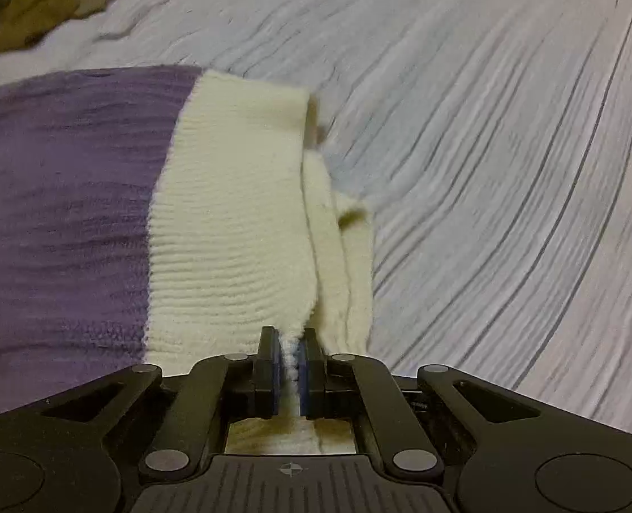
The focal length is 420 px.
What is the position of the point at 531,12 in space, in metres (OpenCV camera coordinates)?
(0.176, -0.194, 0.268)

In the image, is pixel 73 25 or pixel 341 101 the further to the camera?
pixel 73 25

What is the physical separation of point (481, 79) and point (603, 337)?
17.3cm

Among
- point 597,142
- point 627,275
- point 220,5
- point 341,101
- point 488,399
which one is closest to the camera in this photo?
point 488,399

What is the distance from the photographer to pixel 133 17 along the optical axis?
433 millimetres

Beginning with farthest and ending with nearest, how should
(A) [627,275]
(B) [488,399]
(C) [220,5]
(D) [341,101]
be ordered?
(C) [220,5], (D) [341,101], (A) [627,275], (B) [488,399]

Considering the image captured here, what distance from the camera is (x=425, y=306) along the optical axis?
172 millimetres

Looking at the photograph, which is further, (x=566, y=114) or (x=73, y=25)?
(x=73, y=25)

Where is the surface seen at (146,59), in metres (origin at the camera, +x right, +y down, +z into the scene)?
(-0.164, -0.191, 0.357)

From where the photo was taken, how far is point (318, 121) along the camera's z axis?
0.249 m

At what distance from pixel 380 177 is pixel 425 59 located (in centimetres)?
11.0

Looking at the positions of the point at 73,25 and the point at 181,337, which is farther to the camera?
the point at 73,25

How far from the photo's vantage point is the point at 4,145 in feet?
0.754

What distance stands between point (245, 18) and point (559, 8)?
0.285 m

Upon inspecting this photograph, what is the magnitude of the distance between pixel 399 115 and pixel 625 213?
14.0 cm

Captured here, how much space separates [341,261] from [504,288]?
0.072 meters

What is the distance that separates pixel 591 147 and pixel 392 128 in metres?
0.116

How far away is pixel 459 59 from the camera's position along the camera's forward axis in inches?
9.94

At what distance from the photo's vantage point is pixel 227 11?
0.372 meters

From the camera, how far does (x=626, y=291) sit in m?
0.152

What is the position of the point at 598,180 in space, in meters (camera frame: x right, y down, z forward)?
(0.148, -0.038, 0.183)

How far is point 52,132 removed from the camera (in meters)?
0.231

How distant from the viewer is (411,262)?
0.186 m
